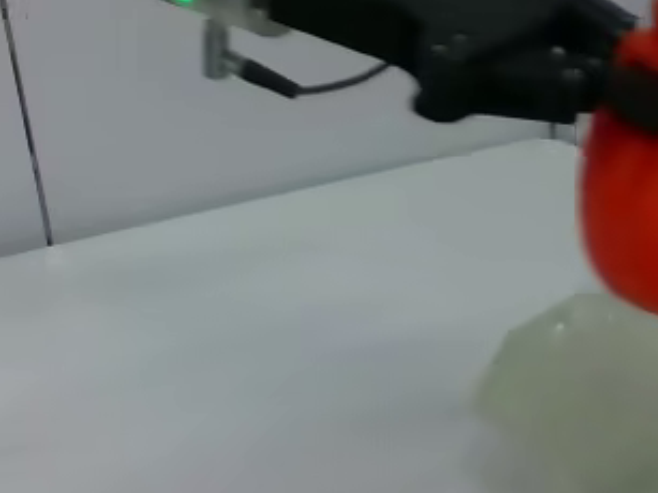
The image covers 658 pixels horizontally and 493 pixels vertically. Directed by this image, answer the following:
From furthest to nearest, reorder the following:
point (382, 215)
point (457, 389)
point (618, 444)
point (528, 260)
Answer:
point (382, 215) > point (528, 260) > point (457, 389) > point (618, 444)

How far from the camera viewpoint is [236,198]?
3.153 ft

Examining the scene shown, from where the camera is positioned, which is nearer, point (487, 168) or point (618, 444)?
point (618, 444)

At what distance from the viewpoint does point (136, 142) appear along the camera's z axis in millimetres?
920

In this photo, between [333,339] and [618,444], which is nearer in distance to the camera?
[618,444]

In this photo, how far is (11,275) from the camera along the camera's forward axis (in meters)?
0.87

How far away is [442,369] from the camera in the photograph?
68.2 cm

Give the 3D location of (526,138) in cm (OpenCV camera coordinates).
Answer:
(15.6, -8.6, 102.7)

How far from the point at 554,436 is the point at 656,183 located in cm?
16.7

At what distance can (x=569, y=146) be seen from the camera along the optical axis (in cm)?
100.3

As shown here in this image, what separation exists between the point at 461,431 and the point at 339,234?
0.28 m

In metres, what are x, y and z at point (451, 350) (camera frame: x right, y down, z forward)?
(0.066, 0.056, 0.702)

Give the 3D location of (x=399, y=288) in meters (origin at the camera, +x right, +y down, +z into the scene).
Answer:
(0.043, 0.025, 0.783)

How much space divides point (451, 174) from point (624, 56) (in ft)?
1.77

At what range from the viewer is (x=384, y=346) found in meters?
0.71

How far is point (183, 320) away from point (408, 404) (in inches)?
6.97

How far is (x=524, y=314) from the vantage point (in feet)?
2.41

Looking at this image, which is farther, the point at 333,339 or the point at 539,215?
the point at 539,215

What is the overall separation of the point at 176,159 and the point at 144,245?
0.08 meters

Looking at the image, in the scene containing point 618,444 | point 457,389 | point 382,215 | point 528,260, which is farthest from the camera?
point 382,215

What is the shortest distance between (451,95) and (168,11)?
0.51 m

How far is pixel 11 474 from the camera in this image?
62.6cm

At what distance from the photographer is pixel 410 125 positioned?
98.9 centimetres
